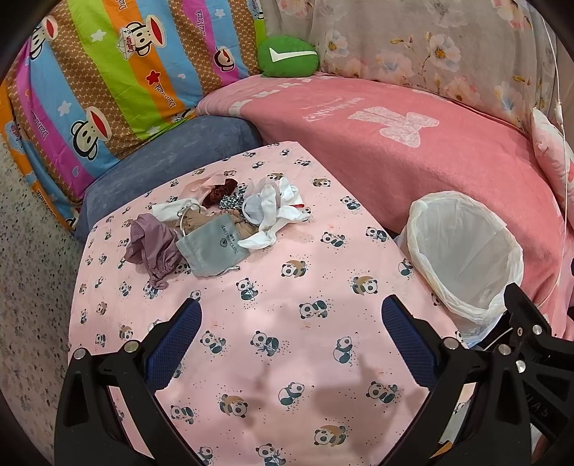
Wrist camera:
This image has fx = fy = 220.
In terms of depth, which comes first from the camera: the crumpled purple bag at column 150, row 244 or the dark red scrunchie at column 220, row 189?
the crumpled purple bag
Looking at this photo, what's the depth of the panda-print cloth at column 272, row 358? Roughly is fine.
227 millimeters
What depth does the camera see the spot at column 310, row 327 at? Roughly is fine.
248 millimeters
the spot at column 375, row 208 or the grey drawstring pouch at column 212, row 247 nearer to camera
the grey drawstring pouch at column 212, row 247
Looking at this photo, what's the depth of the spot at column 319, row 305? Roughly is fine.
265 millimeters
what depth is the spot at column 446, row 182 at
Roughly is fine.
360 millimeters
Any idea how far the crumpled purple bag at column 150, row 244 is from the spot at column 446, row 182? Roughly is fine.
534 millimeters
